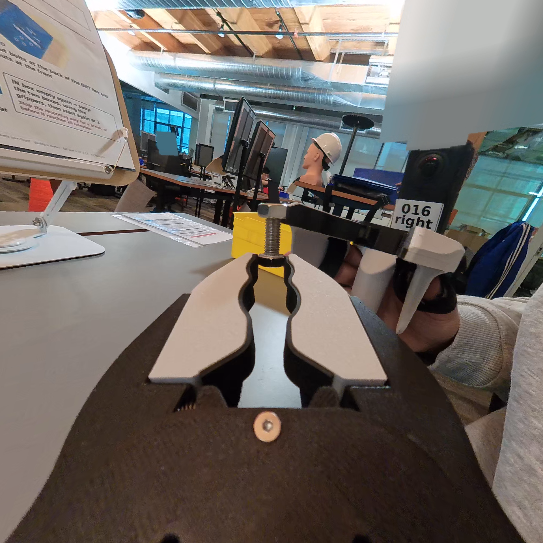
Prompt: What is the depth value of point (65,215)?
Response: about 0.528 metres

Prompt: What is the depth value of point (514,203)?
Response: about 4.771 metres

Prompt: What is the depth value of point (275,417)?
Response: about 0.052 metres

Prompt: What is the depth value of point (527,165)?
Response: about 4.615 metres

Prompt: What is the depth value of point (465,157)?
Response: about 0.177 metres

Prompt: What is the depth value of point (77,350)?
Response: about 0.206 metres

